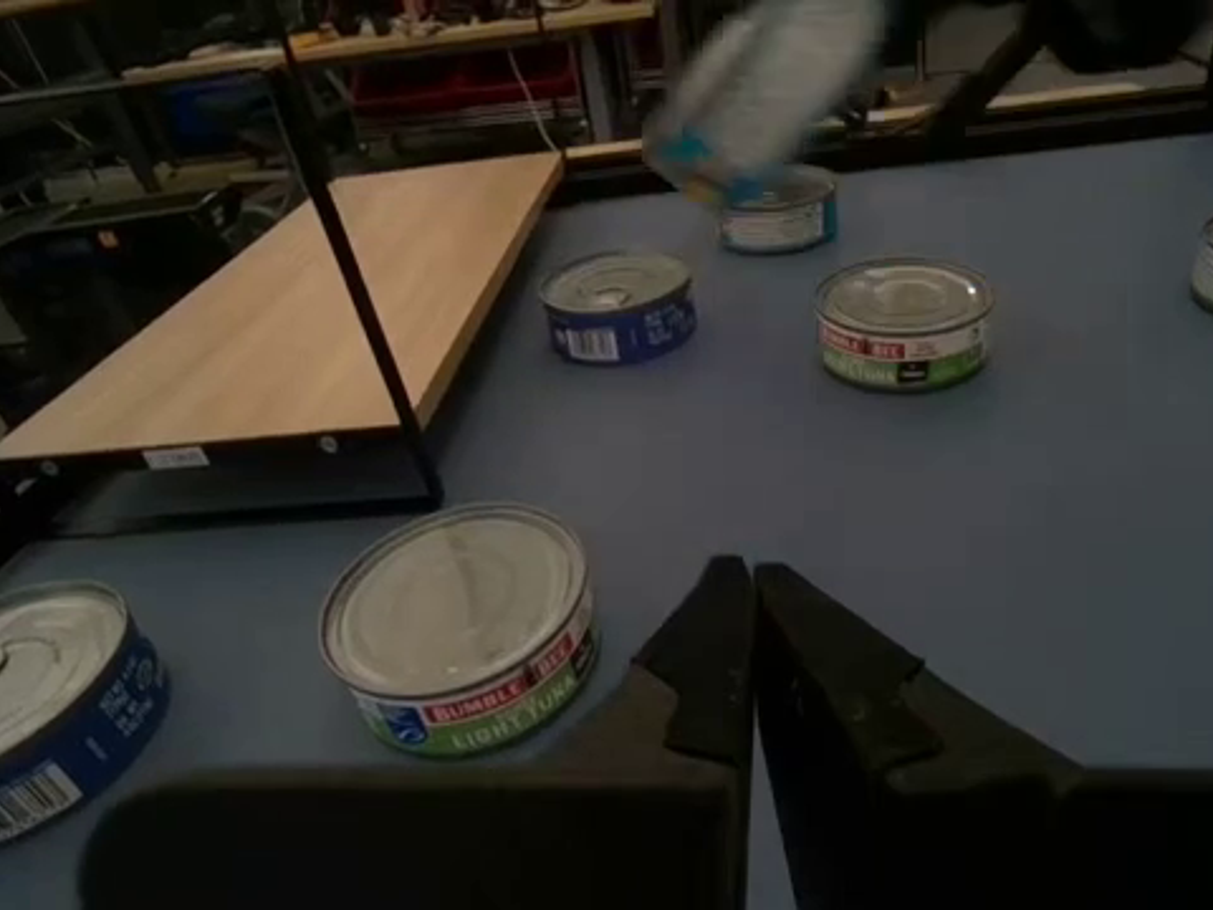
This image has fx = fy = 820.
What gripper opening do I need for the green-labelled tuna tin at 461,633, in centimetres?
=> About 7.7 centimetres.
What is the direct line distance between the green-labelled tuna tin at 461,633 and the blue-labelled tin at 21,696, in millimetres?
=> About 138 millimetres.
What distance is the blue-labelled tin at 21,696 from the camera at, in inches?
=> About 9.8 inches.
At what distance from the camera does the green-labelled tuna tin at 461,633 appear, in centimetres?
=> About 24.8 centimetres.
